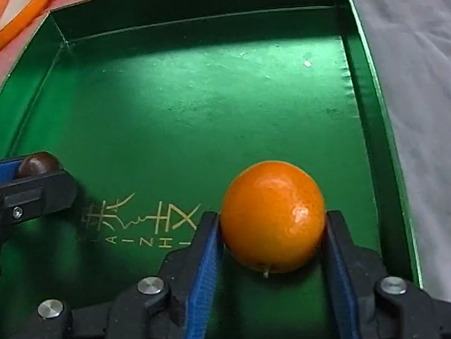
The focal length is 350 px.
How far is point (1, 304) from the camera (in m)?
0.120
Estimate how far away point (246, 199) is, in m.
0.108
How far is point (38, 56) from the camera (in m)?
0.206
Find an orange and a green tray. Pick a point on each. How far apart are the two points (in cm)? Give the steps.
Orange: at (273, 206), depth ≈ 10.5 cm
Green tray: at (158, 90), depth ≈ 19.4 cm
Offset across the image ≈ 8.1 cm
Depth offset = 19.4 - 10.5 = 8.9 cm
Distance = sqrt(offset across the image^2 + depth offset^2) = sqrt(8.1^2 + 8.9^2) = 12.0 cm
